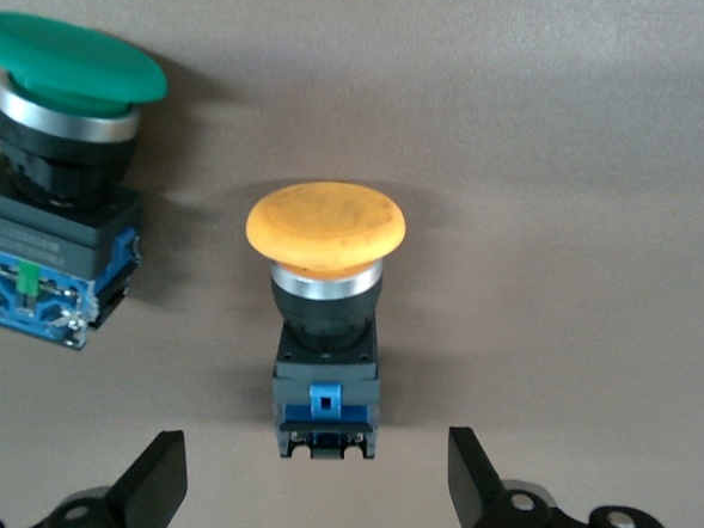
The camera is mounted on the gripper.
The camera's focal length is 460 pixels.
Prompt: How far off is pixel (644, 183) from whoever took this picture? In m, please. Just the number.
Response: 0.138

Prompt: Which of the two, the green-capped button at (50, 201) or pixel (116, 434), is further from the camera?
Response: pixel (116, 434)

Prompt: I'm trying to figure out if pixel (109, 13) or pixel (261, 474) is closer to the camera. Which?
Response: pixel (109, 13)

